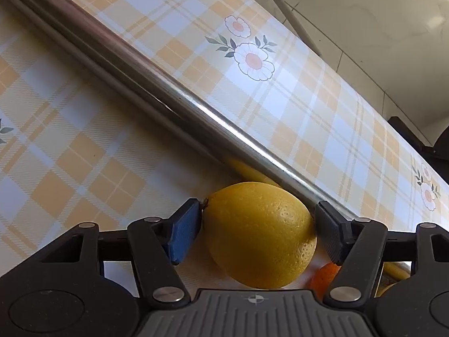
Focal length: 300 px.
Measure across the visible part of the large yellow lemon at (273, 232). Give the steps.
Physical span ≈ 5.2 cm
Endpoints: (207, 246), (313, 224)
Apparent span = sqrt((313 - 207)^2 + (246 - 224)^2) = 108 px
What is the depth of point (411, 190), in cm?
31.2
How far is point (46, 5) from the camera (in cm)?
14.3
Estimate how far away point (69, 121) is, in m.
0.151
